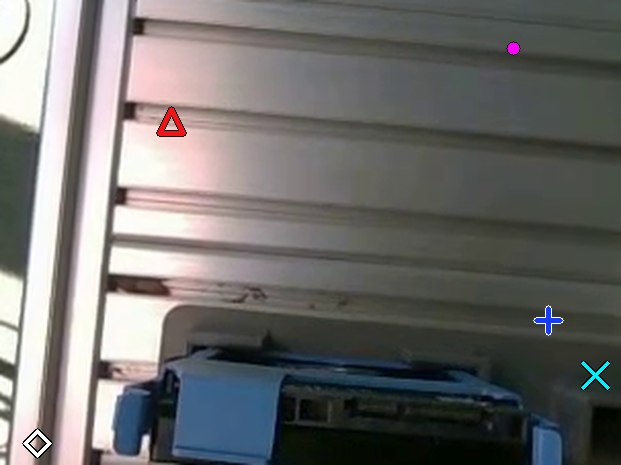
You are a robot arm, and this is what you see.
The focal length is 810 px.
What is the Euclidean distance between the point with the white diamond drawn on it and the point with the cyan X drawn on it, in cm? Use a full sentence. Measured point to point, the point with the white diamond drawn on it and the point with the cyan X drawn on it are 25.5 centimetres apart.
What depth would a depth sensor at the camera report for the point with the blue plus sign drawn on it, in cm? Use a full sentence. The point with the blue plus sign drawn on it lies at roughly 37.1 centimetres from the camera.
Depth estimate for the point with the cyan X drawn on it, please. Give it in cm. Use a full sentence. The photo places the point with the cyan X drawn on it at a depth of 36.4 centimetres.
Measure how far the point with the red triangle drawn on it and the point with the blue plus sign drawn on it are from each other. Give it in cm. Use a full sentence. Taking depth into account, the point with the red triangle drawn on it and the point with the blue plus sign drawn on it are 19.8 centimetres apart.
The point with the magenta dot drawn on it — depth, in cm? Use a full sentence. The photo places the point with the magenta dot drawn on it at a depth of 37.9 centimetres.
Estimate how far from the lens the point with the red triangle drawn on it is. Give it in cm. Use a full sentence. The distance from the camera to the point with the red triangle drawn on it is 38.0 centimetres.
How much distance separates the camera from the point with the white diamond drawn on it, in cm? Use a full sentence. The point with the white diamond drawn on it appears at a camera distance of 36.9 centimetres.
